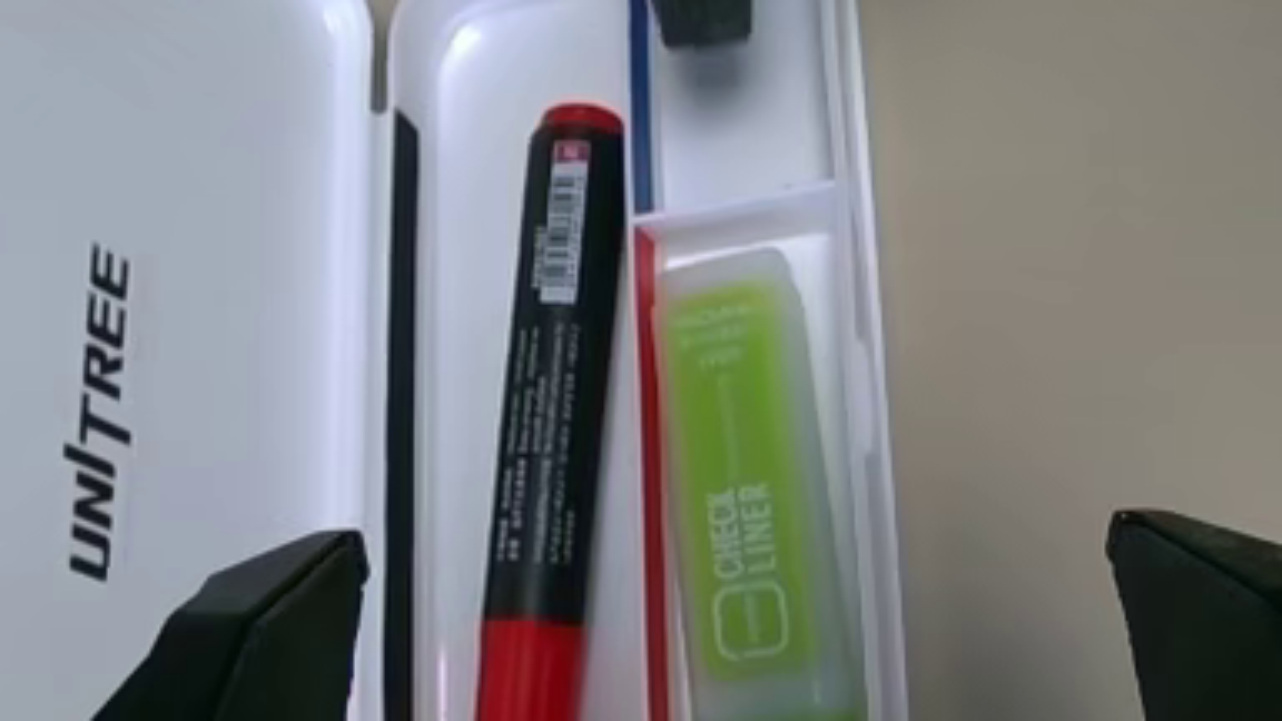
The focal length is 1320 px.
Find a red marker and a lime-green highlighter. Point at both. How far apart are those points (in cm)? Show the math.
Red marker: at (532, 632), depth ≈ 21.8 cm
Lime-green highlighter: at (769, 649), depth ≈ 21.3 cm
Difference in the image plane ≈ 3.9 cm
Depth difference = 21.8 - 21.3 = 0.5 cm
Total distance = sqrt(difference in the image plane^2 + depth difference^2) = sqrt(3.9^2 + 0.5^2) = 3.9 cm
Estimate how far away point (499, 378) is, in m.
0.242
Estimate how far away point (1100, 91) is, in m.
0.222
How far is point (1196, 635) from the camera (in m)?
0.104
